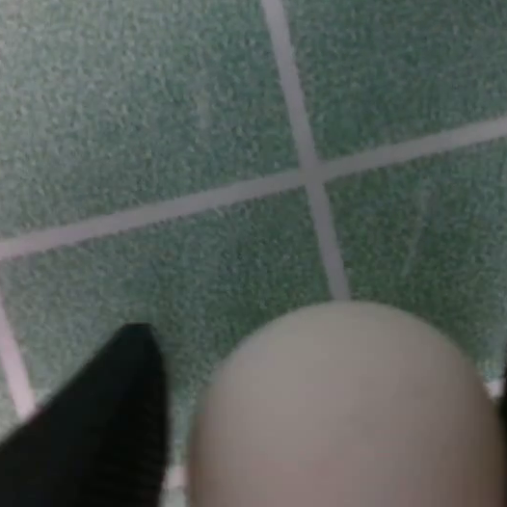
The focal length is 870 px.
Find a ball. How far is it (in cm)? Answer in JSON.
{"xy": [345, 418], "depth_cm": 9.5}
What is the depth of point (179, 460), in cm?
13.0
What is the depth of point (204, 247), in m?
0.126
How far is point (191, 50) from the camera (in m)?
0.123
